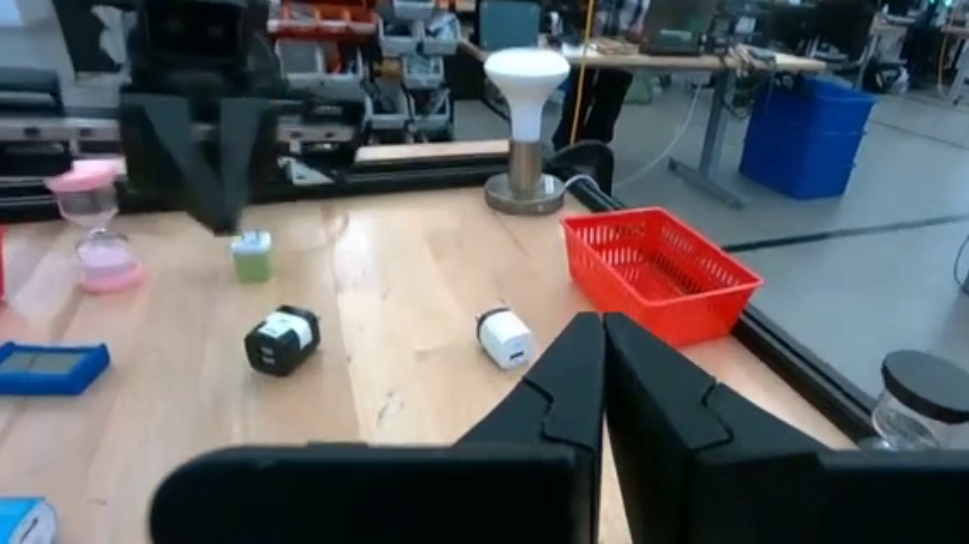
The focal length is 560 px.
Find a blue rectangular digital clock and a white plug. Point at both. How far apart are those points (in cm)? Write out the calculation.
Blue rectangular digital clock: pixel (38, 370), depth ≈ 34.7 cm
White plug: pixel (505, 341), depth ≈ 39.2 cm
Offset in the image plane ≈ 29.2 cm
Depth offset = 39.2 - 34.7 = 4.5 cm
Distance = √(offset in the image plane² + depth offset²) = √(29.2² + 4.5²) = 29.5 cm
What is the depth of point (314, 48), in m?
2.037
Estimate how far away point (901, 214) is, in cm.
294.8
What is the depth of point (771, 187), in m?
3.170
